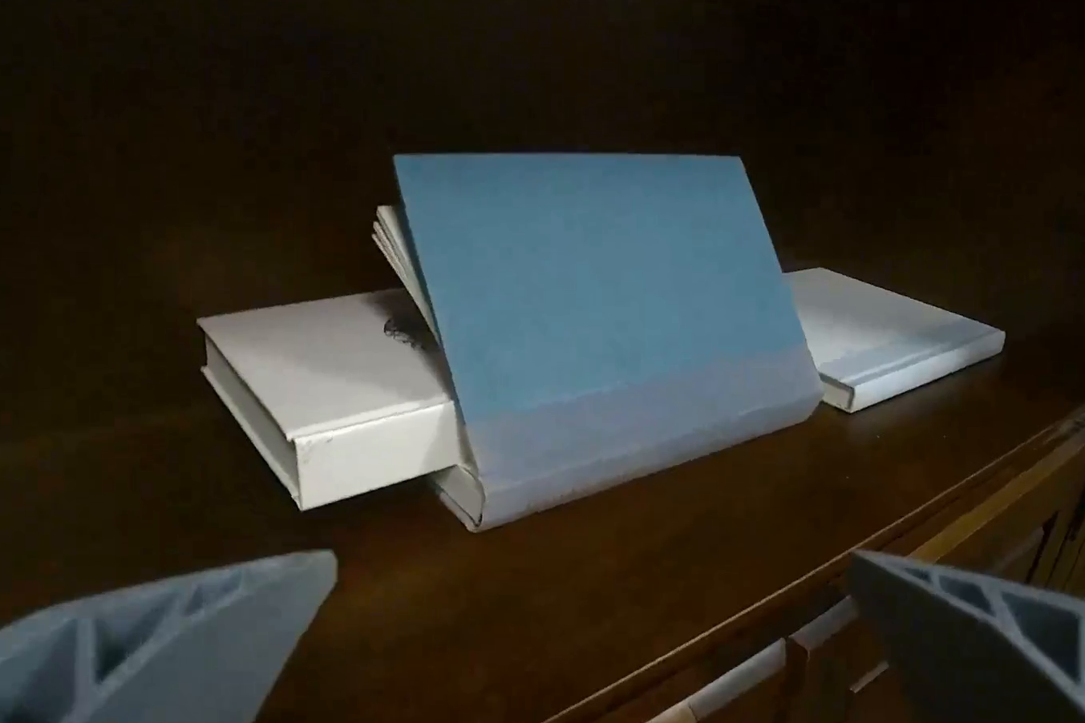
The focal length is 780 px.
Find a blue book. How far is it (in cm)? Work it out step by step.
Position in the image: (607, 302)
Endpoints: (541, 155), (642, 473)
Size in the image = √((642 - 541)² + (473 - 155)²) = 334 px
True size ≈ 17.3 cm
Depth = focal length × true size / size in the image = 780 × 17.3 / 334 = 40.4 cm
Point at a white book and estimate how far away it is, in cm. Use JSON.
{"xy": [878, 346], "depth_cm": 56.9}
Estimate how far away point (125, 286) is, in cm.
38.1
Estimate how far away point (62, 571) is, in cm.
28.8
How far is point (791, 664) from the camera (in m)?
0.324
